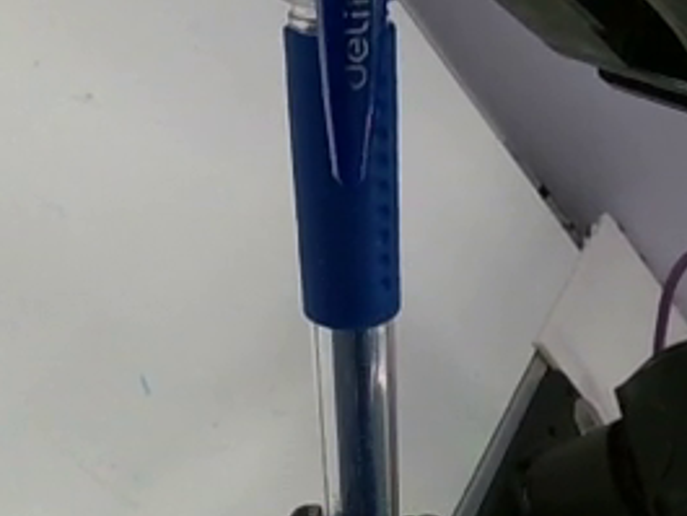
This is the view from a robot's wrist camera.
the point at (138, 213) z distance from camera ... 41.0 centimetres
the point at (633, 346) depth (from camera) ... 66.7 centimetres
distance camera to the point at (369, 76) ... 10.0 centimetres
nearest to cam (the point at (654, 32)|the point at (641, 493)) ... the point at (654, 32)
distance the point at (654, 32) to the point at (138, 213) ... 30.0 centimetres
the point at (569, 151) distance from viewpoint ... 73.0 centimetres
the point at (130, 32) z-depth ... 45.9 centimetres
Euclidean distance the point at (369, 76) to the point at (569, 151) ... 65.2 centimetres
